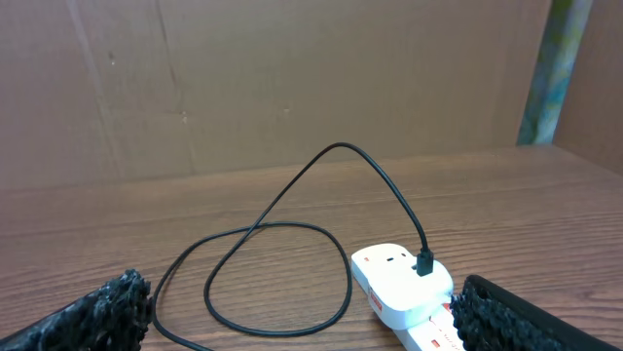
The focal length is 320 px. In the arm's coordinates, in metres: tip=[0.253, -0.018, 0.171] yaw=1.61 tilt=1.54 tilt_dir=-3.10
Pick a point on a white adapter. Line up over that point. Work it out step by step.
White adapter: at (407, 296)
Going straight down, the gripper lands: below the image
Offset right in the image ≈ 0.073 m
Offset up in the image ≈ 0.118 m
Image right, in the arm's axes = (cos(yaw), sin(yaw)) = (cos(1.61), sin(1.61)) = (-0.039, 0.999)
Image up, in the arm's axes = (-sin(yaw), cos(yaw)) = (-0.999, -0.039)
Move = offset right × image right + offset up × image up = 0.073 × (-0.039, 0.999) + 0.118 × (-0.999, -0.039) = (-0.121, 0.068) m
Target = tip + move = (0.253, -0.018) + (-0.121, 0.068) = (0.132, 0.050) m
Length of the move = √((-0.121)² + 0.068²) = 0.139 m
Lined up before the move (within 0.02 m)? 0.139 ≥ 0.02, so no
